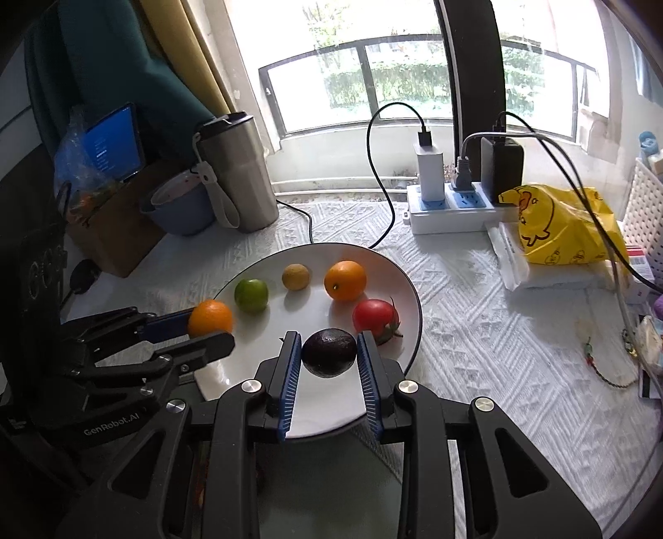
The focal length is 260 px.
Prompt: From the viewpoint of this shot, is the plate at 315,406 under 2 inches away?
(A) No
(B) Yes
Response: (A) No

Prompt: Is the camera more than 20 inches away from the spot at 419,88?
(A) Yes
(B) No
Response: (A) Yes

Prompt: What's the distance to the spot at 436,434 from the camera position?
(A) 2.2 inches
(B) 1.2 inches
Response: (A) 2.2 inches

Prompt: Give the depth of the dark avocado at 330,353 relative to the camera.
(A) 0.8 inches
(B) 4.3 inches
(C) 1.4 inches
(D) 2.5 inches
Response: (B) 4.3 inches

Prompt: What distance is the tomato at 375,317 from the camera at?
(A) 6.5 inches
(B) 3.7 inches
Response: (A) 6.5 inches

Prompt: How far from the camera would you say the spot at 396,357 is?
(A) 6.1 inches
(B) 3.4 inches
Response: (A) 6.1 inches

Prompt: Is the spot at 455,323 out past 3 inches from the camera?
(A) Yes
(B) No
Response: (A) Yes

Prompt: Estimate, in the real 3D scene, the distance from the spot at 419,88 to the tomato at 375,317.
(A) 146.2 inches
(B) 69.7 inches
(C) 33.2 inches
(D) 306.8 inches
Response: (B) 69.7 inches

